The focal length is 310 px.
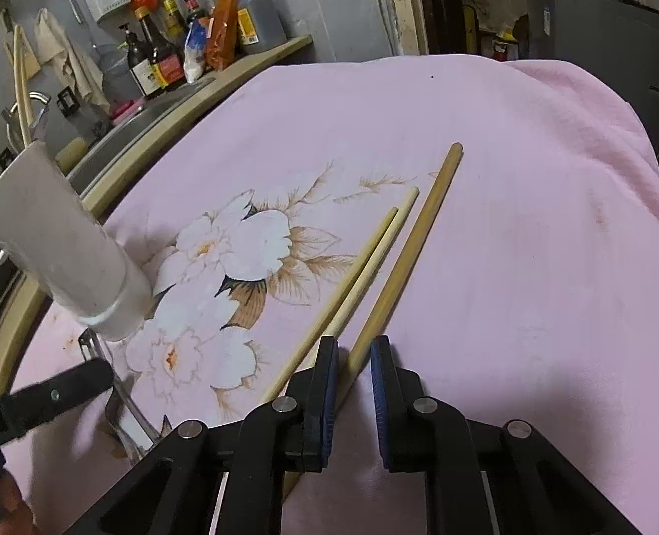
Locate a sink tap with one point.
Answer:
(38,97)

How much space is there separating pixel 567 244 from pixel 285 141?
0.701 feet

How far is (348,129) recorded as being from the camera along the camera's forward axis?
8.63 inches

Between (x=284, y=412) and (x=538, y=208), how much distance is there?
0.152 meters

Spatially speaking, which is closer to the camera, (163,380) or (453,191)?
(163,380)

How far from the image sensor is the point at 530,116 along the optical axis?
0.170m

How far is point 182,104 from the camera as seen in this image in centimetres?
46.6

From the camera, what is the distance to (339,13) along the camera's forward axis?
0.500 m

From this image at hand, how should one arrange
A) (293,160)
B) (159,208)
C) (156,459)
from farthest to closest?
(159,208) > (293,160) > (156,459)

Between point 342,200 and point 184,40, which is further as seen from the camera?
point 184,40

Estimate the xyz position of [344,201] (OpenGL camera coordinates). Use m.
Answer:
(0.008, 0.038, -0.177)

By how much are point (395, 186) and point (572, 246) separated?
4.12 inches

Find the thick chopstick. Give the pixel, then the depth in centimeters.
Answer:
[413, 253], 14.3 centimeters

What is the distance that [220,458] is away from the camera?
0.062 metres

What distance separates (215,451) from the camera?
0.206 ft

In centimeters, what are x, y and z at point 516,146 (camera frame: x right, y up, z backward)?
(12.0, 7.9, -16.2)

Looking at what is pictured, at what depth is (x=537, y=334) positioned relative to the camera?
101 millimetres

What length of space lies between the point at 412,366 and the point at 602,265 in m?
0.103

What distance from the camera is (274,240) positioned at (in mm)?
173
